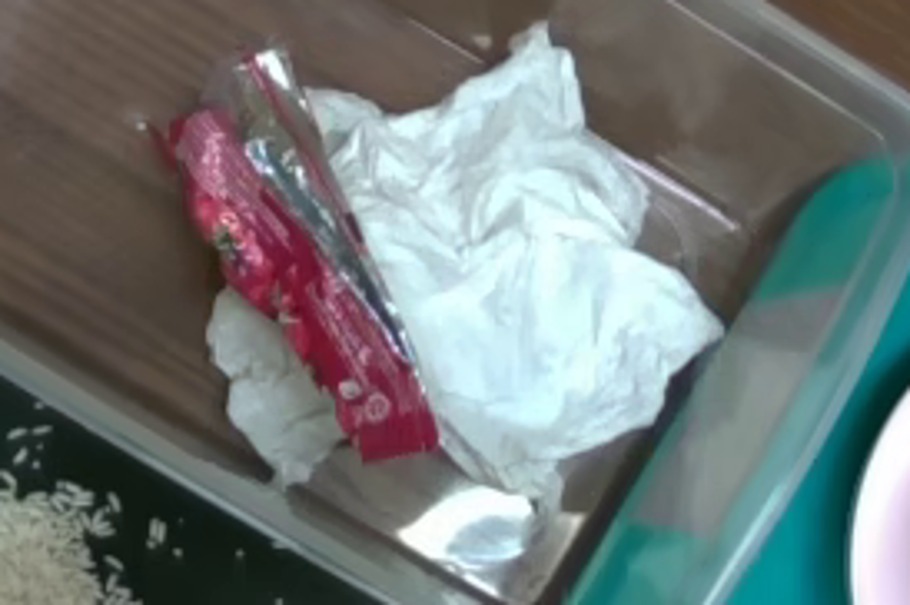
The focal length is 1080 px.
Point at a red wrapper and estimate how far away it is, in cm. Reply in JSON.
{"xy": [244, 141], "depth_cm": 32.2}
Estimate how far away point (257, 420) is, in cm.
34.7
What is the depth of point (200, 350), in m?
0.369
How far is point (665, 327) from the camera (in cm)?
34.7
